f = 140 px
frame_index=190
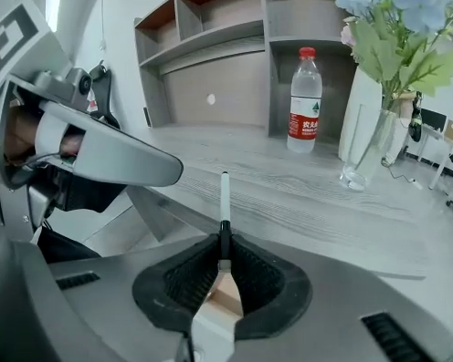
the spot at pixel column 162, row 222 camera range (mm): 883
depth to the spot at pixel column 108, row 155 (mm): 64
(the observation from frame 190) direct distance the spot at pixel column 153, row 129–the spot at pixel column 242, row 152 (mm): 577
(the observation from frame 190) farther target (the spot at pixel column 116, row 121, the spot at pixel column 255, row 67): spot at pixel column 116, row 121
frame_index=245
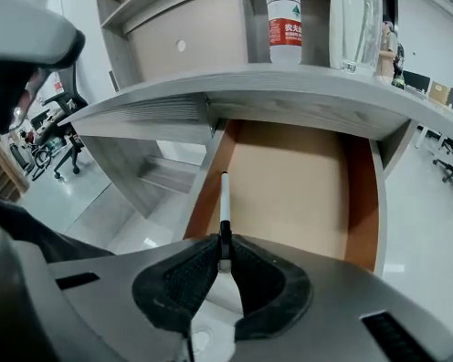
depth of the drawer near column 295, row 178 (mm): 170
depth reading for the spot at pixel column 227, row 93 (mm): 121
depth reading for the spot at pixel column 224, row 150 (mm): 169
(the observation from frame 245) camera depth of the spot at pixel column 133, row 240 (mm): 755
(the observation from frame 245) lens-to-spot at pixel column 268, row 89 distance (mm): 65
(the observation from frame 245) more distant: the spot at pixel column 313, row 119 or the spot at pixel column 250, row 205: spot at pixel column 250, row 205
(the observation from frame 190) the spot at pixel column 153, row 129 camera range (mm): 649
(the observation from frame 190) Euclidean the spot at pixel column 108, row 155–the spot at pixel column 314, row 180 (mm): 263
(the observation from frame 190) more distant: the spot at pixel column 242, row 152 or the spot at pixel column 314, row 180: spot at pixel column 242, row 152
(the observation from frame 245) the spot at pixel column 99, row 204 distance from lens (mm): 623
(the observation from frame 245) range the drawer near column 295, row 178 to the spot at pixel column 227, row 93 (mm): 132
